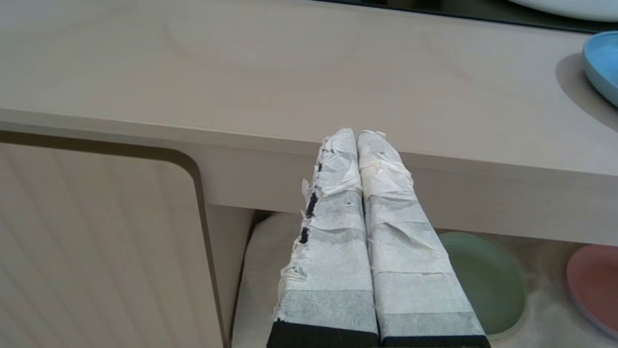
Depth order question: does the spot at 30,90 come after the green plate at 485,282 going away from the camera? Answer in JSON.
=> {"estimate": false}
